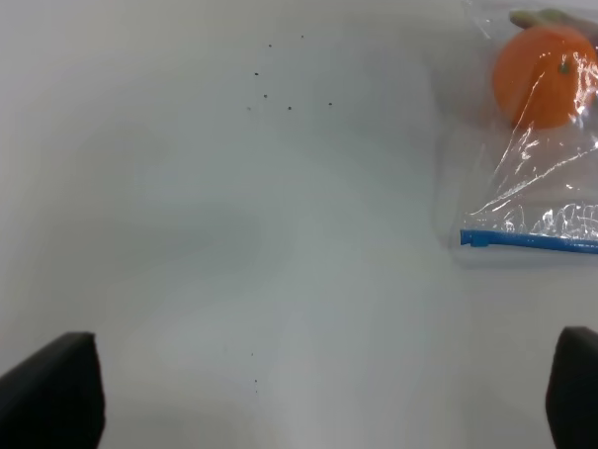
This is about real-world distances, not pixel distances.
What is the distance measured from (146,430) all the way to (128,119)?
25.2 centimetres

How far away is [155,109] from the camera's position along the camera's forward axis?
50.0cm

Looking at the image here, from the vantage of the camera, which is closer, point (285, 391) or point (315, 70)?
point (285, 391)

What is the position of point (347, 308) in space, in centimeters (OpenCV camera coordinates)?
(3.4, 5.8, 41.6)

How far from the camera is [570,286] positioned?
43.1cm

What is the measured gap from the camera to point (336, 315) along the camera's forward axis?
0.413 m

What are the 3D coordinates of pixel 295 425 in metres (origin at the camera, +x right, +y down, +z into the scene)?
(-0.002, 0.123, 0.367)

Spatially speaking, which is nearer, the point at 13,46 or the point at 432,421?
the point at 432,421

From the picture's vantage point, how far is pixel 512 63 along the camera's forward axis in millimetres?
494

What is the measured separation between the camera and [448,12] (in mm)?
562

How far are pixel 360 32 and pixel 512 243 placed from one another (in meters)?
0.238

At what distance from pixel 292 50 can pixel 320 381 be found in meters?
0.296

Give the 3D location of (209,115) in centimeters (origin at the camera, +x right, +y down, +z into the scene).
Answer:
(-7.4, -9.0, 49.9)

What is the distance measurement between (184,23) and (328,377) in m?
0.344

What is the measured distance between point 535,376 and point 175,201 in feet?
1.242

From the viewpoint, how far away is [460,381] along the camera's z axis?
0.386 metres

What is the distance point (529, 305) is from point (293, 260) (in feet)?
0.557

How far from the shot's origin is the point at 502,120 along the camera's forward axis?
1.686 ft

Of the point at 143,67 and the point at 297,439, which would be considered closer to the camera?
the point at 297,439

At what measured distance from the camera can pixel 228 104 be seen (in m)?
0.504

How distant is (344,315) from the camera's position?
413mm
